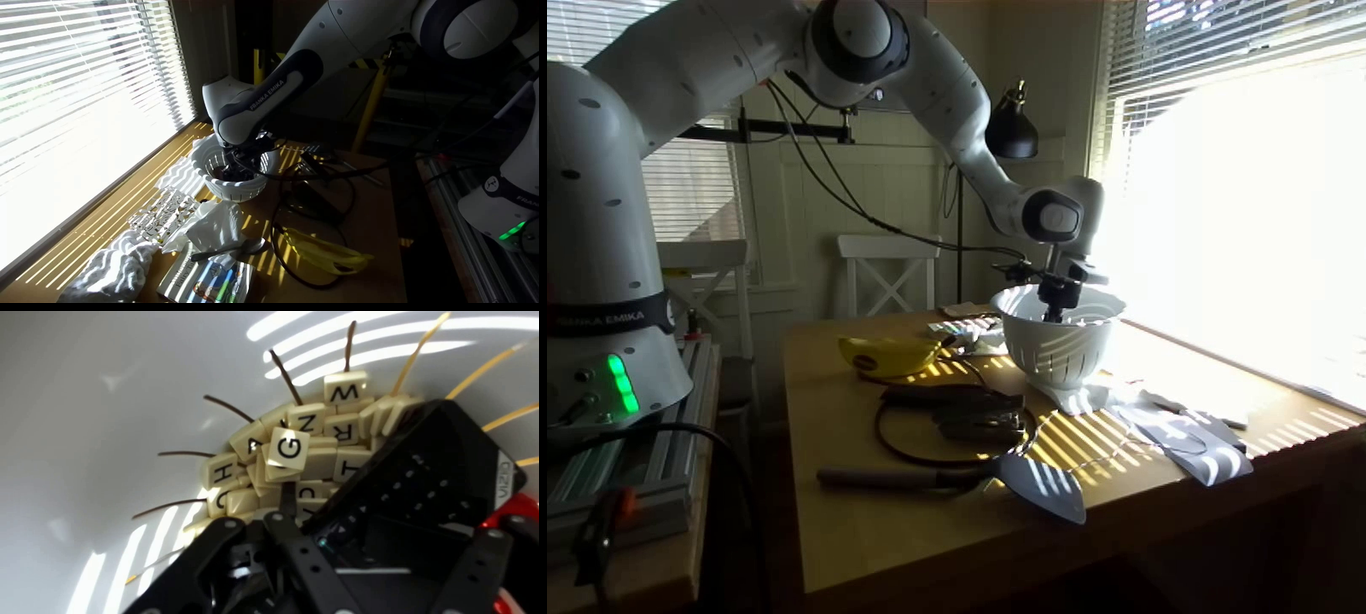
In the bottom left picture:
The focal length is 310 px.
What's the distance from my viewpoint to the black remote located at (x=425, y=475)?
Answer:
13.4 centimetres
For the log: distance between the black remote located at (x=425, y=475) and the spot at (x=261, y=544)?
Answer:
7.7 centimetres
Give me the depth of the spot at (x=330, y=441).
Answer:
15.5 centimetres
